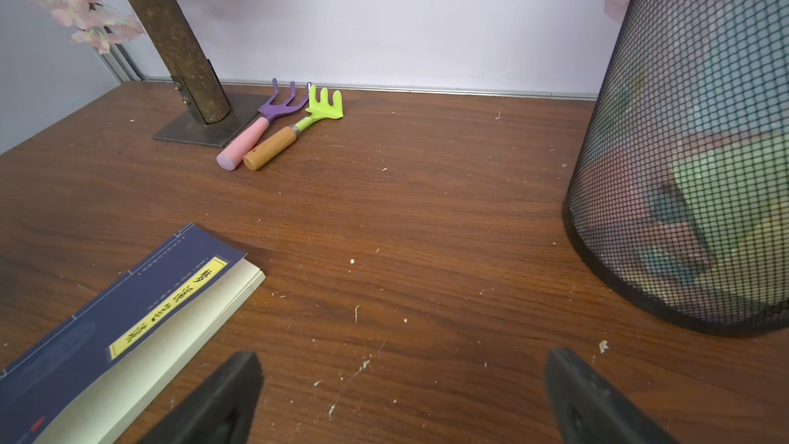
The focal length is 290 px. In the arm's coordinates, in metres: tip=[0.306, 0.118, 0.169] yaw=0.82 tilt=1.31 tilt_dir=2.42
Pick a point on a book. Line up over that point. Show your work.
Book: pixel (76, 335)
Going straight down, the gripper lands: below the image
Gap right in the image ≈ -0.309 m
Gap up in the image ≈ 0.080 m
Image right, in the arm's axes = (cos(yaw), sin(yaw)) = (cos(0.82), sin(0.82)) = (0.682, 0.731)
Image up, in the arm's axes = (-sin(yaw), cos(yaw)) = (-0.731, 0.682)
Move = gap right × image right + gap up × image up = -0.309 × (0.682, 0.731) + 0.080 × (-0.731, 0.682) = (-0.269, -0.171) m
Goal = tip + move = (0.306, 0.118) + (-0.269, -0.171) = (0.037, -0.053) m
Length of the move = √((-0.269)² + (-0.171)²) = 0.319 m
Lined up already (within 0.02 m)? 0.319 ≥ 0.02, so no
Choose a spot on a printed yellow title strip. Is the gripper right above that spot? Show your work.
Printed yellow title strip: pixel (167, 303)
Going straight down, the gripper lands: below the image
Gap right in the image ≈ -0.232 m
Gap up in the image ≈ 0.105 m
Image right, in the arm's axes = (cos(yaw), sin(yaw)) = (cos(0.82), sin(0.82)) = (0.682, 0.731)
Image up, in the arm's axes = (-sin(yaw), cos(yaw)) = (-0.731, 0.682)
Move = gap right × image right + gap up × image up = -0.232 × (0.682, 0.731) + 0.105 × (-0.731, 0.682) = (-0.235, -0.098) m
Goal = tip + move = (0.306, 0.118) + (-0.235, -0.098) = (0.071, 0.020) m
Length of the move = √((-0.235)² + (-0.098)²) = 0.255 m
Lined up (within 0.02 m)? 0.255 ≥ 0.02, so no
